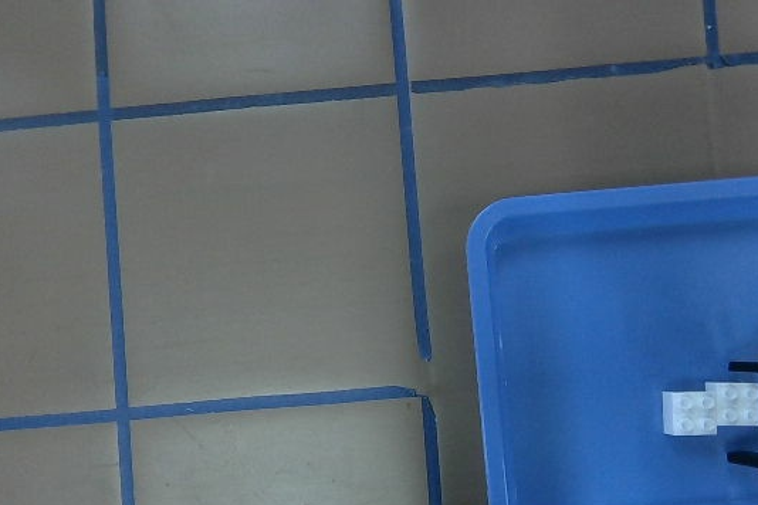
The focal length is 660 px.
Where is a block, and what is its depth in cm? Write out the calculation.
Pixel: (687, 412)
Endpoints: (690, 392), (690, 434)
Apparent size = 434 - 392 = 42 px
Actual size ≈ 3.1 cm
Depth = focal length · actual size / apparent size = 660 · 3.1 / 42 = 48.7 cm
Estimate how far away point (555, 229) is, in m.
0.514
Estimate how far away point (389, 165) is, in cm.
52.4
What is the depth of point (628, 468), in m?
0.508
